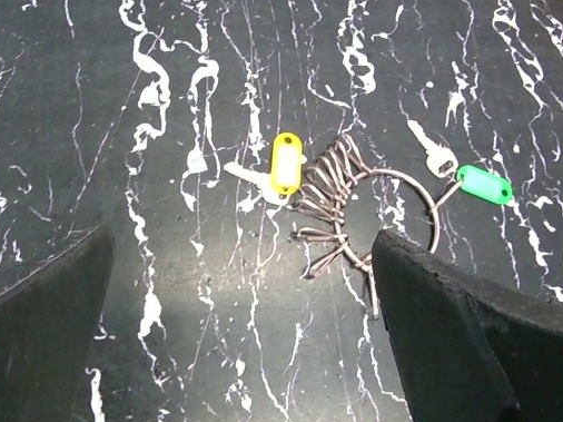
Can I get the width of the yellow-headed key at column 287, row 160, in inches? 1 inch
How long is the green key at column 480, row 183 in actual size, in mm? 50 millimeters
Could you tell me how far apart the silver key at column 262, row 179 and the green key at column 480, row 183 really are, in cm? 18 centimeters
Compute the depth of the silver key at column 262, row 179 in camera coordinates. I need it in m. 0.32 meters
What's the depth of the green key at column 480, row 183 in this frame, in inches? 14 inches
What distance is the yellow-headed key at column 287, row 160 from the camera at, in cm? 32 centimeters
